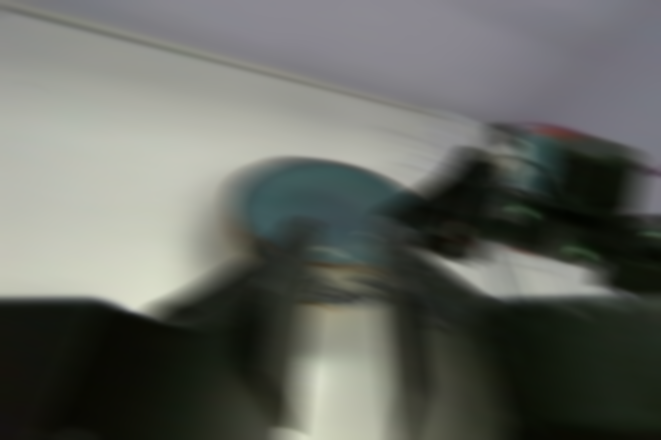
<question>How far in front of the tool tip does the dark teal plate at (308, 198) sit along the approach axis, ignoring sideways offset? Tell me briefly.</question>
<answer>Approximately 9.3 inches.</answer>
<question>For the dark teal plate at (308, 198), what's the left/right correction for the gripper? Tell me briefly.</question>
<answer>It comes to 2.3 inches to the left.</answer>
